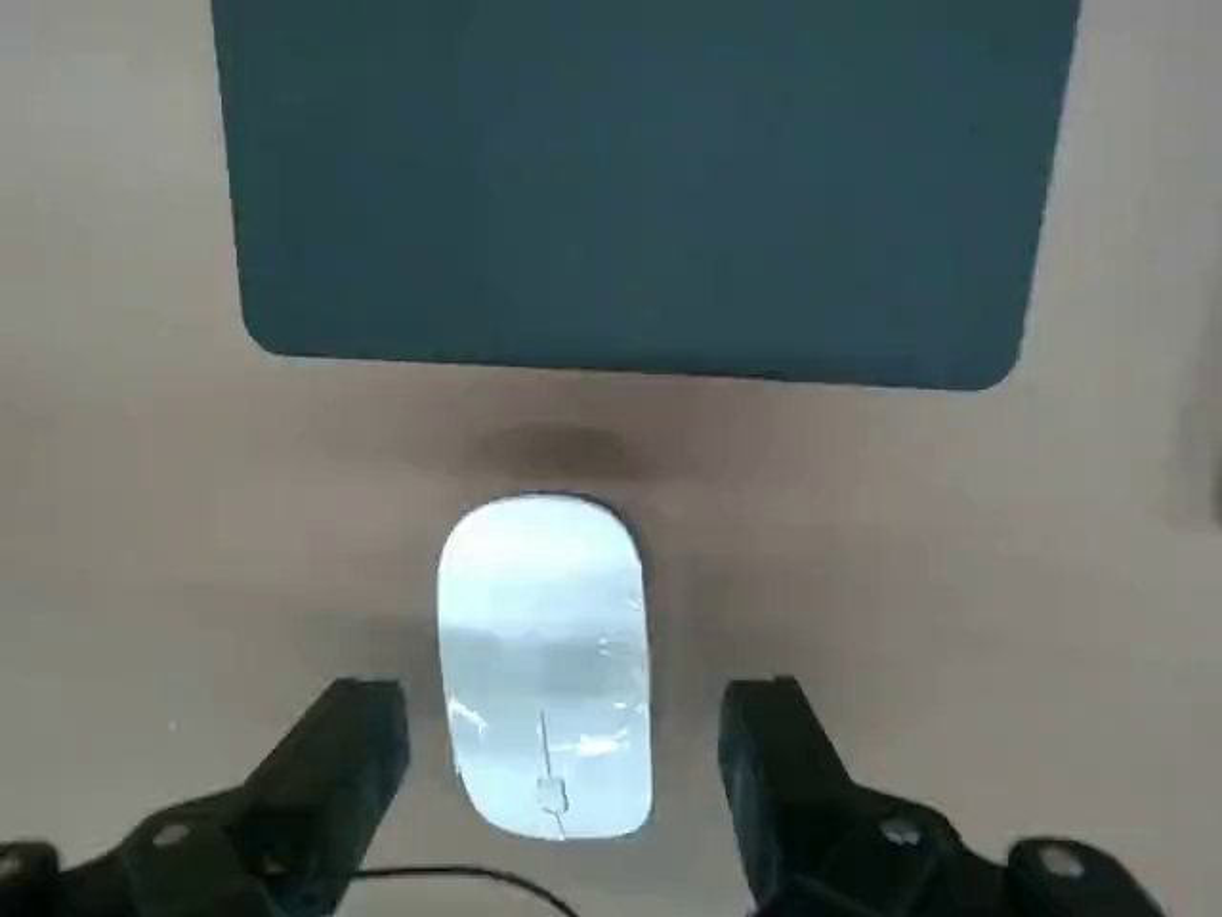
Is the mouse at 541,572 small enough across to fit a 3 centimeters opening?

no

